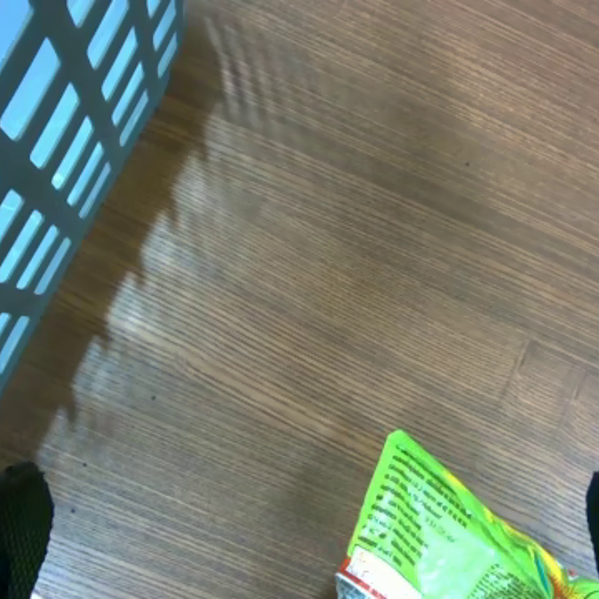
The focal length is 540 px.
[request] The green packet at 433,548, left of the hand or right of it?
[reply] right
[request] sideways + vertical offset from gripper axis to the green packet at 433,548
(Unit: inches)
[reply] 2.0 to the right, 5.6 down
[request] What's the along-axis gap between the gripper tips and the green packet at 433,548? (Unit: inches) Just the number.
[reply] 4.1
